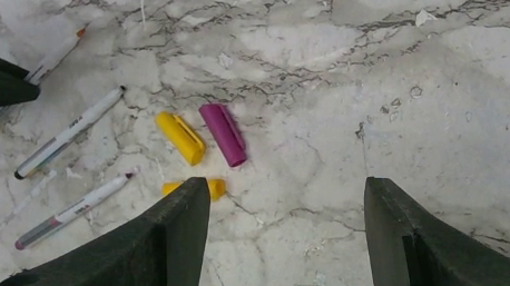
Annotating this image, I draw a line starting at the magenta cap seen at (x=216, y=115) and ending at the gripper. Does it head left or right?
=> Right.
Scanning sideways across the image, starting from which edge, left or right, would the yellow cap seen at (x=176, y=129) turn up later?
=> Right.
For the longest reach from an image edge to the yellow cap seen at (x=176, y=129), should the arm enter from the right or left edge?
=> Right.
